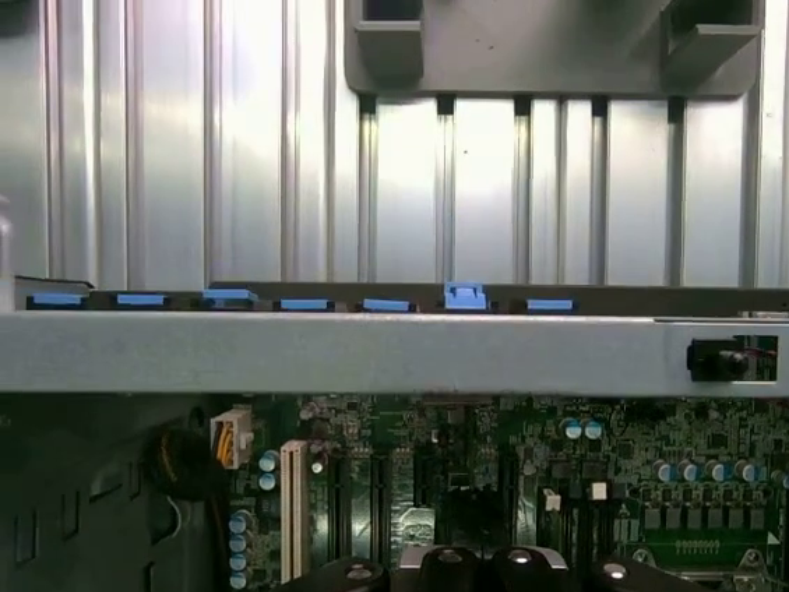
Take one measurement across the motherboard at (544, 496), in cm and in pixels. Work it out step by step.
Real size: about 27.2 cm
Opposite edges: (230, 487), (783, 504)
Apparent size = sqrt((783 - 230)^2 + (504 - 487)^2) = 553 px
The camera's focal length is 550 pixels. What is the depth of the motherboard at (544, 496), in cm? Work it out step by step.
Distance = focal length * real size / apparent size = 550 * 27.2 / 553 = 27.1 cm
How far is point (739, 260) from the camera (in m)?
0.286
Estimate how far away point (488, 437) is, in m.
0.267
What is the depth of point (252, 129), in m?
0.279
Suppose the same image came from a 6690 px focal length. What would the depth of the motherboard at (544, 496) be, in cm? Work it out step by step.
Distance = focal length * real size / apparent size = 6690 * 27.2 / 553 = 329.1 cm
